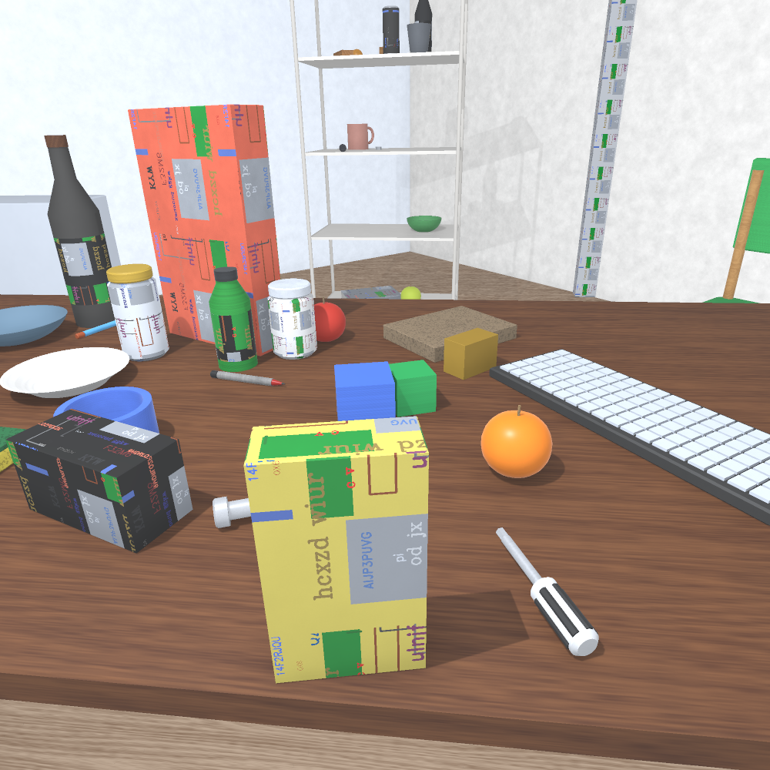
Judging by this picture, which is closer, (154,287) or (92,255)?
(154,287)

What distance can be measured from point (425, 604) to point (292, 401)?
40.4cm

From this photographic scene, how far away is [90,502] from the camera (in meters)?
0.449

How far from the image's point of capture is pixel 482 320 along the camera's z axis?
0.887 meters

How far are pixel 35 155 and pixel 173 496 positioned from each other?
326.2cm

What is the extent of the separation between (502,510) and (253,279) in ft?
1.583

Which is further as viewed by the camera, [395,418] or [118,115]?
[118,115]

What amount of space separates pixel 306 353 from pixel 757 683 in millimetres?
624

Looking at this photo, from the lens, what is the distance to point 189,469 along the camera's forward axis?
1.831ft

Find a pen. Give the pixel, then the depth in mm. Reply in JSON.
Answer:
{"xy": [245, 378], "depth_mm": 739}

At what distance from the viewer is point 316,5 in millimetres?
2017

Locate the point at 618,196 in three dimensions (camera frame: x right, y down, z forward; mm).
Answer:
(1265, -1019, 3050)

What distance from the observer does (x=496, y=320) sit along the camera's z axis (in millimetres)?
885

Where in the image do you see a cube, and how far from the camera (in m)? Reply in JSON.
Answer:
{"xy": [413, 388], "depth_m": 0.639}

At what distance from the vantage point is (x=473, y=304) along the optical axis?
3.426ft

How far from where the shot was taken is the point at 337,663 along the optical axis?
13.35 inches

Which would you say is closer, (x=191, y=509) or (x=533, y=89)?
(x=191, y=509)

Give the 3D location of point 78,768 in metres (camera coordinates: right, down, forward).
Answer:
(-0.504, 0.633, 0.928)

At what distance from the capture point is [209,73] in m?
3.319
